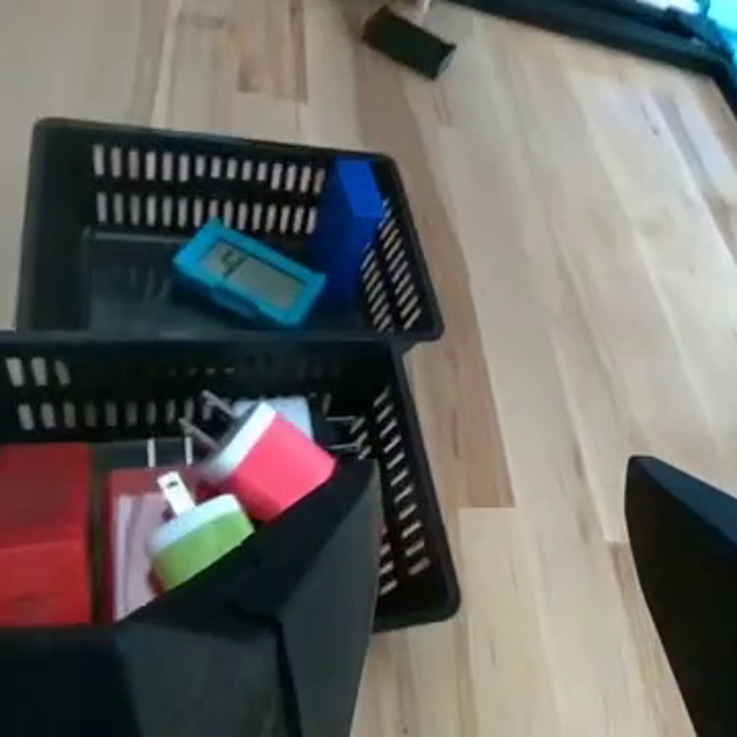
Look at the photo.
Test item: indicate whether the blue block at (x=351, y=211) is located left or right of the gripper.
left
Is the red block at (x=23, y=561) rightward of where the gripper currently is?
no
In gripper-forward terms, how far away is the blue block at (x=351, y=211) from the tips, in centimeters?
19.5 centimeters
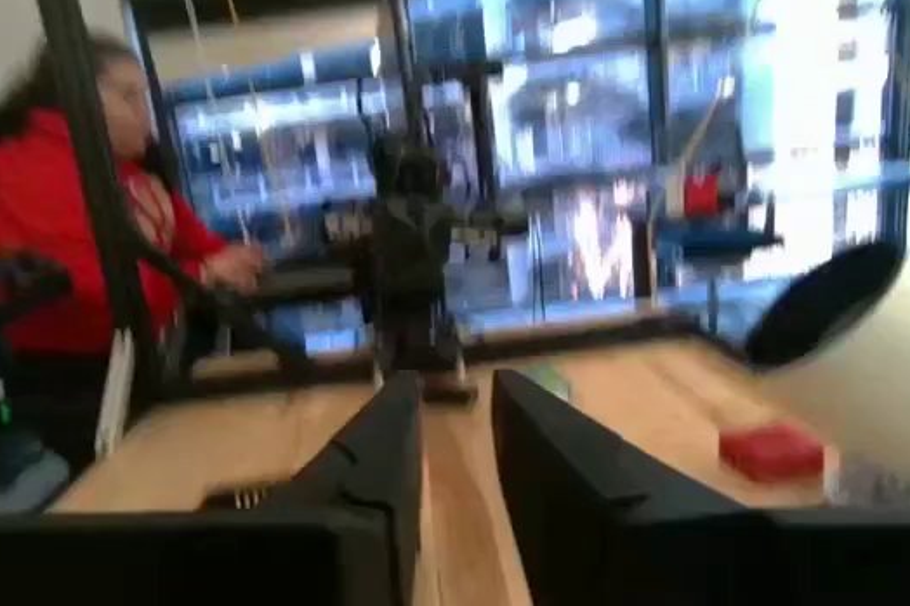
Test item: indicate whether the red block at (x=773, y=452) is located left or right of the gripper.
right
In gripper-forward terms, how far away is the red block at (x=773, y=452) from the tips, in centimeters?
25.2 centimeters
